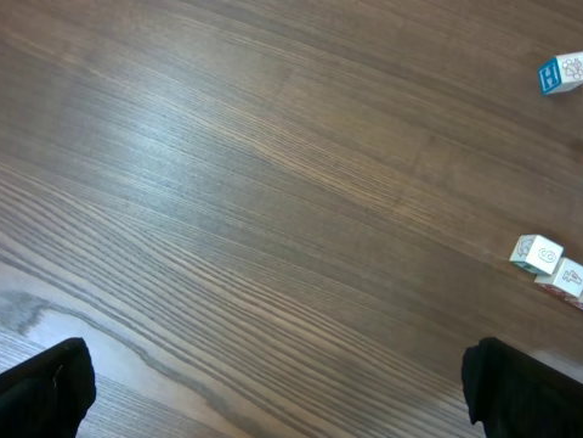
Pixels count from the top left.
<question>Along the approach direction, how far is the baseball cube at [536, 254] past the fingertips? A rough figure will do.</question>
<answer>Close to 26 cm.</answer>
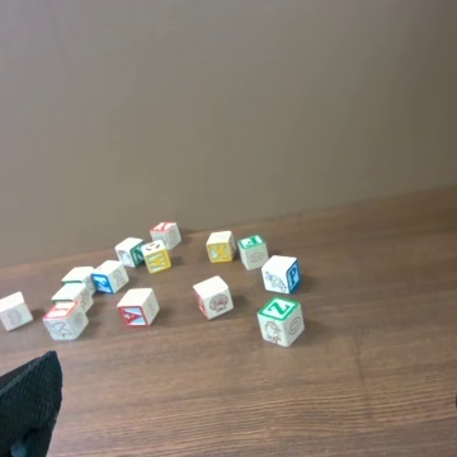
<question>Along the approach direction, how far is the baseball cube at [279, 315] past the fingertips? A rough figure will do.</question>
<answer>Close to 23 cm.</answer>
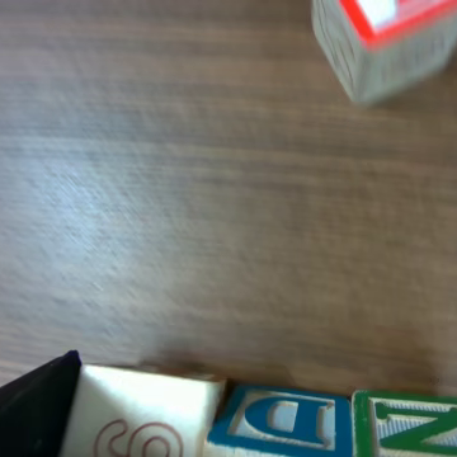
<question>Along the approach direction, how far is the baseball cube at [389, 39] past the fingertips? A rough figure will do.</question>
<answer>Close to 3 cm.</answer>
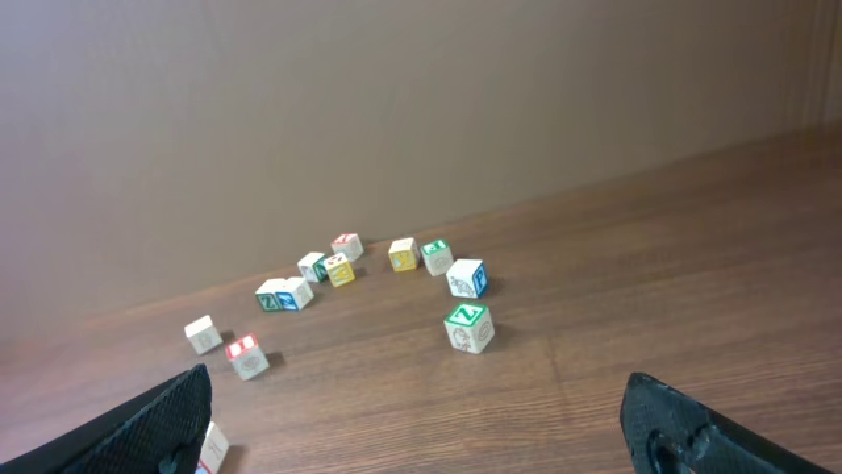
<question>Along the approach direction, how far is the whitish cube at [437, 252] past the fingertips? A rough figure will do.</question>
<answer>Close to 38 cm.</answer>
